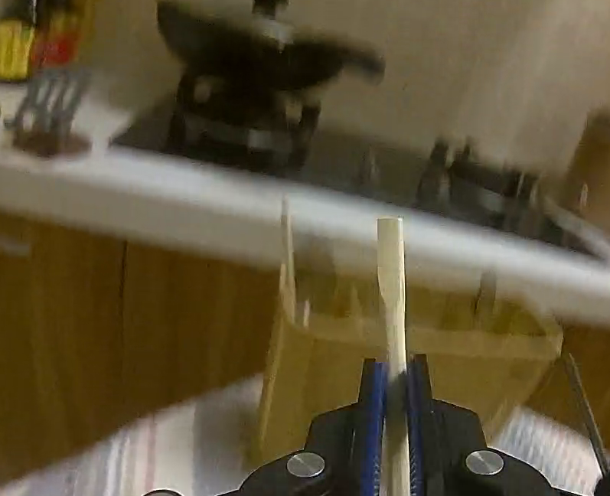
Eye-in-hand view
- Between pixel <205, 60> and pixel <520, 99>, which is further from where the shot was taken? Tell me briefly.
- It would be pixel <520, 99>.
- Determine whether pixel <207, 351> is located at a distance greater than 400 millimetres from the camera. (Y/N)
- Y.
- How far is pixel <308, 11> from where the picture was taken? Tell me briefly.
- 886 millimetres from the camera.
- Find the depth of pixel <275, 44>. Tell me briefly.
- Looks like 531 millimetres.
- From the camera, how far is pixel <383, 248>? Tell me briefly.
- I'd estimate 140 millimetres.
